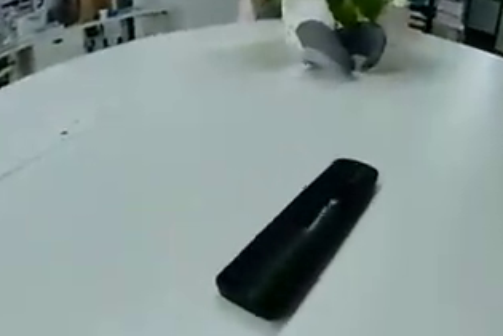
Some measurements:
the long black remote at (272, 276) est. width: 1.6 in
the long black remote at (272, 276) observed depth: 6.5 in
